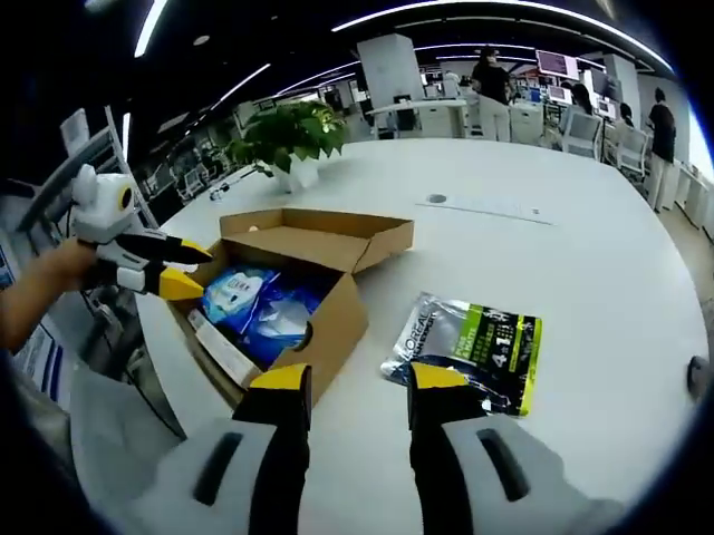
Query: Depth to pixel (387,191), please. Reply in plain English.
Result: Judging by eye, pixel (387,191) is 548 mm from the camera.
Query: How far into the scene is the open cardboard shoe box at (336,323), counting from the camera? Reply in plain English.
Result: The distance between the lens and the open cardboard shoe box at (336,323) is 214 mm.
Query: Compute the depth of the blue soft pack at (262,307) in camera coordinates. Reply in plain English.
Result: The distance from the camera to the blue soft pack at (262,307) is 269 mm.
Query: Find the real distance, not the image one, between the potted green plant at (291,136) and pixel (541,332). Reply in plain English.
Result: The distance from the potted green plant at (291,136) to pixel (541,332) is 694 mm.
